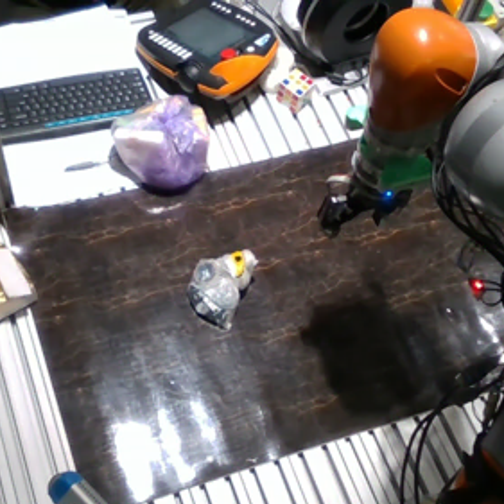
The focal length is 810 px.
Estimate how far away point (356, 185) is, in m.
1.210
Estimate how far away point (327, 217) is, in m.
1.254
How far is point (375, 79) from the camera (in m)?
1.015
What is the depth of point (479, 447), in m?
0.959
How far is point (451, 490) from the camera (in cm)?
98.9
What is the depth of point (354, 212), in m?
1.257
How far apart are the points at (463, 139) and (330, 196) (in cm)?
37.5
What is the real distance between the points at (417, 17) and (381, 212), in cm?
41.5
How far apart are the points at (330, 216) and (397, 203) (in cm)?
12.9
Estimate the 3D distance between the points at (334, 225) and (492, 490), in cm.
51.0
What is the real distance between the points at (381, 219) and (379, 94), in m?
0.342
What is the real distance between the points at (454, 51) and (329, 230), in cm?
40.4
